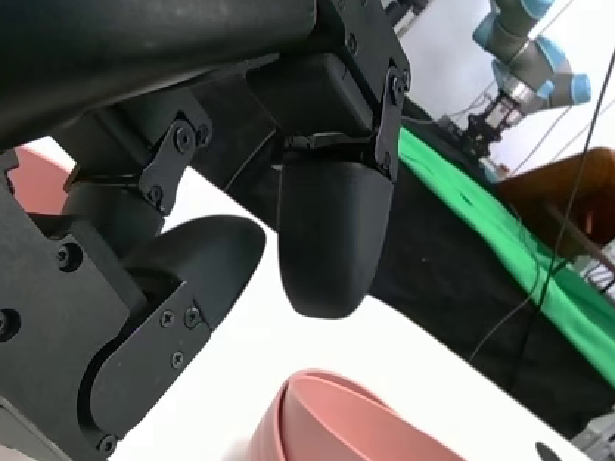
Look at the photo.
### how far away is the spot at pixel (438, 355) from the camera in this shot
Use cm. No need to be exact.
61 centimetres.

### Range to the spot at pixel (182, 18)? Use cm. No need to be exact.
7 centimetres.

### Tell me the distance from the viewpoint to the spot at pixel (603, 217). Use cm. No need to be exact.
102 centimetres.

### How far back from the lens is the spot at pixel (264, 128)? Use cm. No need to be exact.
74 centimetres.

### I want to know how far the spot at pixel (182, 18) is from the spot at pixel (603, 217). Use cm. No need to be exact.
110 centimetres.

